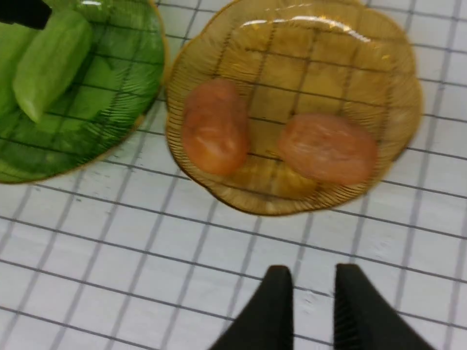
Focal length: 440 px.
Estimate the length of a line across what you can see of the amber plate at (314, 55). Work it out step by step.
Real size ≈ 25.0 cm
Edge pixels: (168, 107), (422, 107)
Size in pixels = 422 − 168 = 254 px
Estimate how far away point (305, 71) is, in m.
0.481
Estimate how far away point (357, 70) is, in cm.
47.6
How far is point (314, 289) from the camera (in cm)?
40.5
